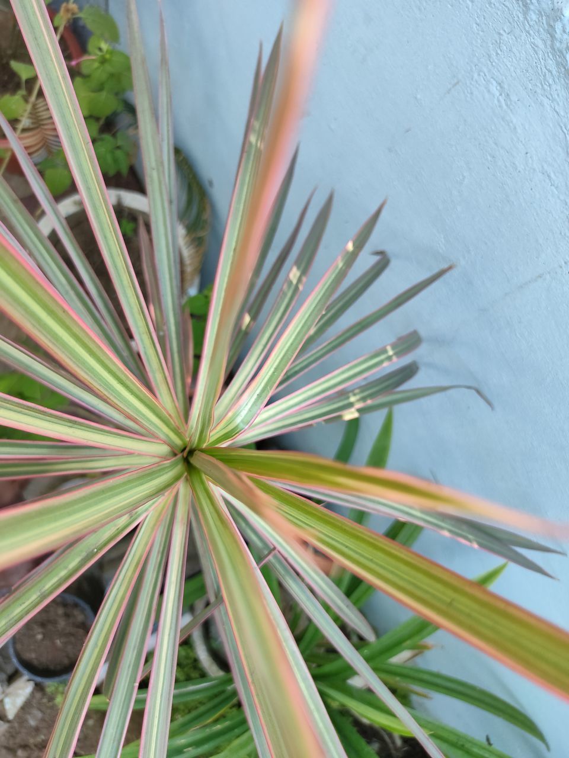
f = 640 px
Is the pink-edged leaf located at (233, 259) more than 80 cm from where the picture was taken? True or false?
False
Of the two, the white pot rim located at (117, 199) and the green leaf located at (458, 693), which is closest to the camera?
green leaf
How far into the scene is the flower pot located at (137, 211), counting from the camera? [centimetres]
100.3
Where along the depth axis is pixel (498, 181), counting from the camera? [centimetres]
59.7
Looking at this photo, what's the depth of pixel (41, 639)? [centimetres]
93.8
